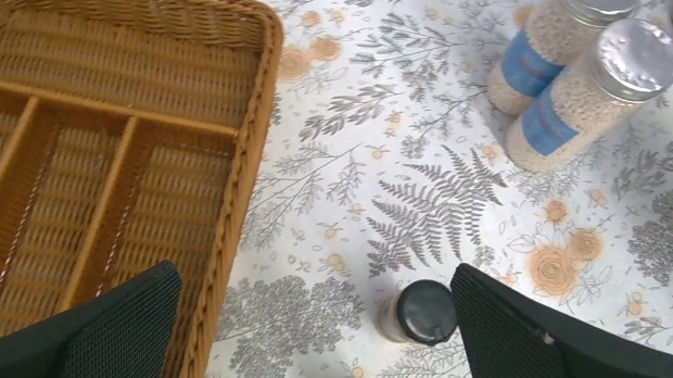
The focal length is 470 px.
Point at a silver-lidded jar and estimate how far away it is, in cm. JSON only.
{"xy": [623, 71], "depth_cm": 30.0}
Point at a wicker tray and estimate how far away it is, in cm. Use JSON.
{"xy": [63, 146], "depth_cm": 41.8}
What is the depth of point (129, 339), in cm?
11.0
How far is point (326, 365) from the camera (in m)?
0.38
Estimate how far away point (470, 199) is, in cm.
43.1
